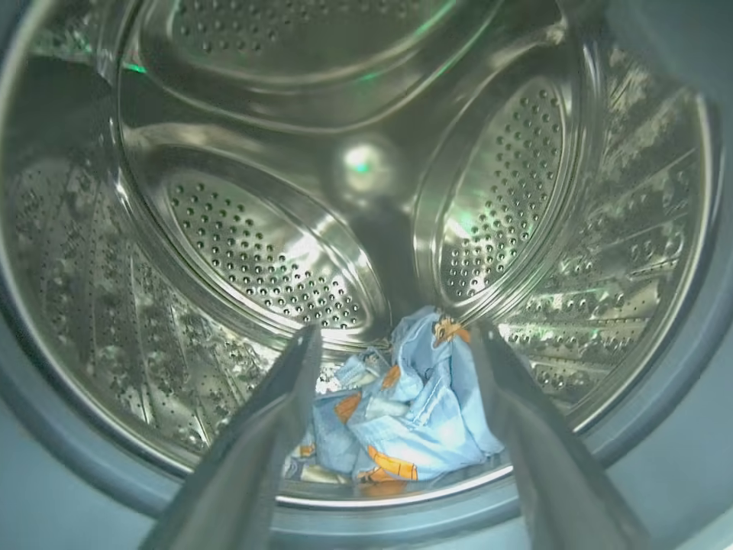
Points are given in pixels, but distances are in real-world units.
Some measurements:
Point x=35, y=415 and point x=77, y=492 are 2 inches apart.
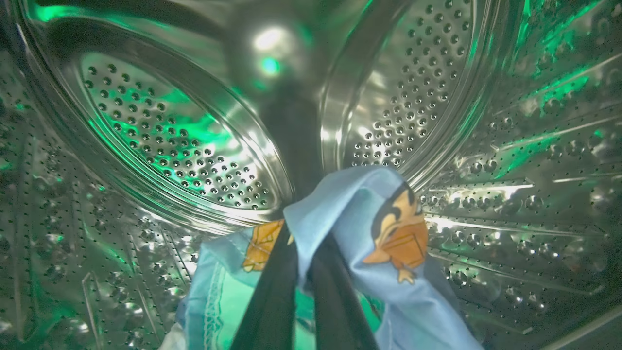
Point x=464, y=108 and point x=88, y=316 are 17 inches apart.
